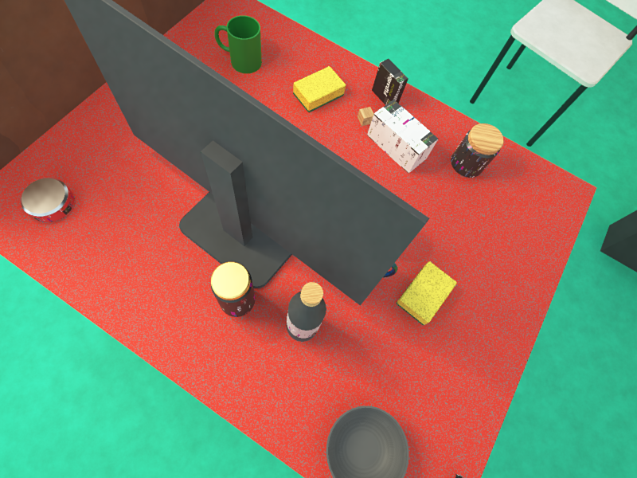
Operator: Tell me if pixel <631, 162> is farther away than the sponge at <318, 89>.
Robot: Yes
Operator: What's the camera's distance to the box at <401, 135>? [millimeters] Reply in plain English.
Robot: From the viewpoint of this photo, the box at <401, 135> is 864 mm away.
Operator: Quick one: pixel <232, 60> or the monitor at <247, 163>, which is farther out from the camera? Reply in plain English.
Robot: Between the monitor at <247, 163> and pixel <232, 60>, the object deeper in the scene is pixel <232, 60>.
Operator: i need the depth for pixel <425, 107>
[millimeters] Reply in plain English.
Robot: The estimated depth of pixel <425, 107> from the camera is 1002 mm.
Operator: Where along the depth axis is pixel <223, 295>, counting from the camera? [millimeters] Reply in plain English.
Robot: Along the camera's viewing axis, pixel <223, 295> is 638 mm out.
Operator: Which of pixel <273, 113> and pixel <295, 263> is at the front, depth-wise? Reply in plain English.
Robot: Between pixel <273, 113> and pixel <295, 263>, the one that comes first in depth is pixel <273, 113>.
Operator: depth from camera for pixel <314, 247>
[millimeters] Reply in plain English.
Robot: Relative to the camera, pixel <314, 247> sits at a depth of 644 mm.
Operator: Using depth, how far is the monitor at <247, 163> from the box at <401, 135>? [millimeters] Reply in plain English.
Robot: The 3D distance between the monitor at <247, 163> and the box at <401, 135> comes to 423 mm.
